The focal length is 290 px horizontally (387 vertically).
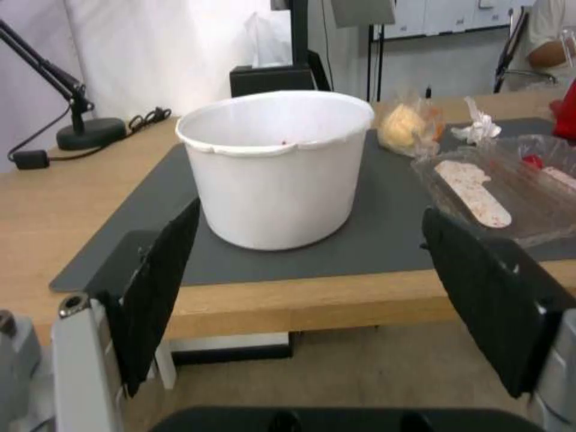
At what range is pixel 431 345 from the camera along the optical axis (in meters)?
1.27

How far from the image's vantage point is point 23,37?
28.68 inches

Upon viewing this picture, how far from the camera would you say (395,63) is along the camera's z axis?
3005 mm

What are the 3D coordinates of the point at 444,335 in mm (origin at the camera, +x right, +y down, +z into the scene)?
(705, 402, 1302)

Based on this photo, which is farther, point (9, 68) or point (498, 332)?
point (9, 68)

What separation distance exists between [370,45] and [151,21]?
2407mm

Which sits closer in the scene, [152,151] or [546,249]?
[546,249]

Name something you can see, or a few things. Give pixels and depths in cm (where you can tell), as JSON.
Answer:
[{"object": "crumpled white tissue", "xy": [479, 127], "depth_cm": 49.4}, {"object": "black desk lamp", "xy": [91, 134], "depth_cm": 64.3}, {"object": "clear clamshell tray", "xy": [504, 186]}, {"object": "black tissue box", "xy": [273, 79], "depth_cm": 70.4}]

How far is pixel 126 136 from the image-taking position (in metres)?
0.69

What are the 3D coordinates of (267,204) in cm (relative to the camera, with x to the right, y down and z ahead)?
(-1.9, -0.8, 27.3)

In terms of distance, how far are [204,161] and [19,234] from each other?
0.959ft

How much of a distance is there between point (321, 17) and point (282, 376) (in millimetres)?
2551

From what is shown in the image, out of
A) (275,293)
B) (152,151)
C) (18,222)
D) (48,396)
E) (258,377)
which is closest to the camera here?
(48,396)

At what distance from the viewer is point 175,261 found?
0.10 metres

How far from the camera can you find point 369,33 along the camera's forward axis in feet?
8.83

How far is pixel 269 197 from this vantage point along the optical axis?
0.27m

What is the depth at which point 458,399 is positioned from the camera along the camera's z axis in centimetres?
108.6

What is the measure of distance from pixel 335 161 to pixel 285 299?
10.6 centimetres
